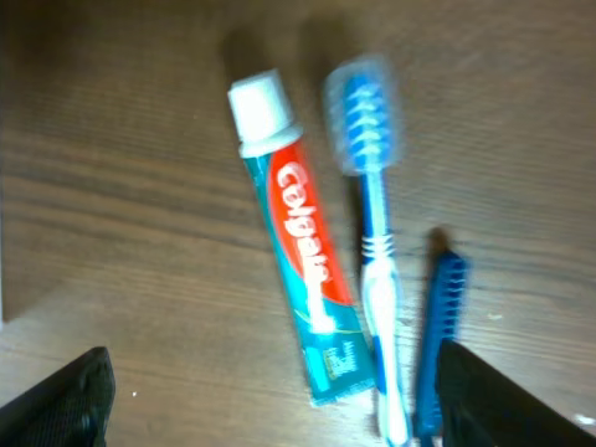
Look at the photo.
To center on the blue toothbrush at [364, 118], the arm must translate right.
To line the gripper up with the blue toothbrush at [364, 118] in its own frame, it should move 3.4 centimetres right and 4.7 centimetres up.
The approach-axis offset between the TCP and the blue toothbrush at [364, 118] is 6.1 centimetres.
